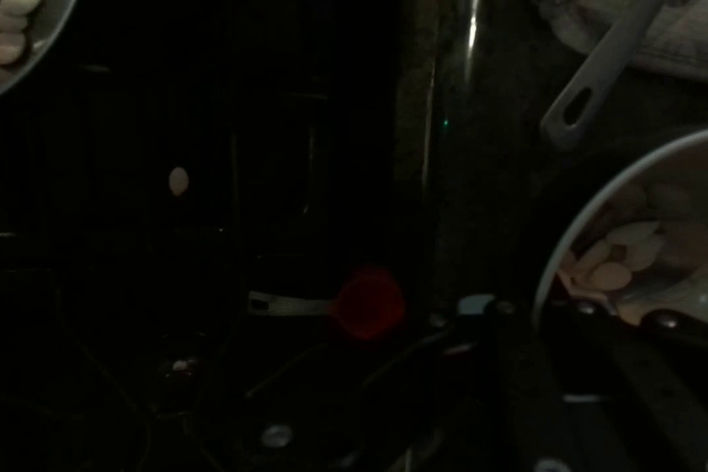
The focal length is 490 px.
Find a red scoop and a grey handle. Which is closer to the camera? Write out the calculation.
Red scoop: at (369, 306), depth ≈ 38.2 cm
Grey handle: at (599, 80), depth ≈ 22.7 cm
Depths: 22.7 < 38.2
Closer: grey handle
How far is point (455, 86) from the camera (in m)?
0.221
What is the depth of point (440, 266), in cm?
24.5
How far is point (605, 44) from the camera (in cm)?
22.3
